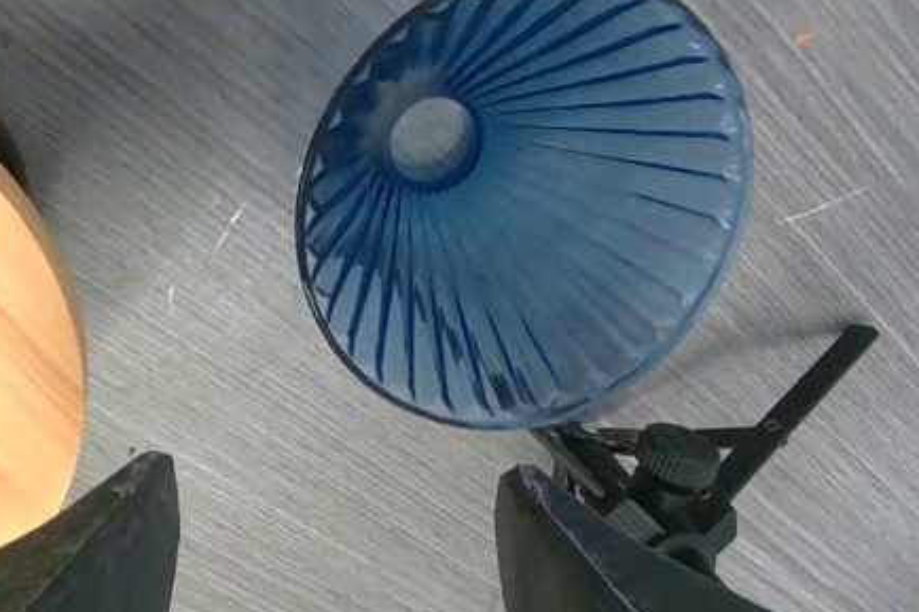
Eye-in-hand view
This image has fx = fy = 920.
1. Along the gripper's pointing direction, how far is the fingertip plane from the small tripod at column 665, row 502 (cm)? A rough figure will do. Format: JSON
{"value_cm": 5}
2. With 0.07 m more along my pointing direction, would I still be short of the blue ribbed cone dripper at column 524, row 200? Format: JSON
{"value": true}
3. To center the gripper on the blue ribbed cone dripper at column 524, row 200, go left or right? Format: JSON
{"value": "right"}
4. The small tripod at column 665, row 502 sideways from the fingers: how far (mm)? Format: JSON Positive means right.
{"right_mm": 86}
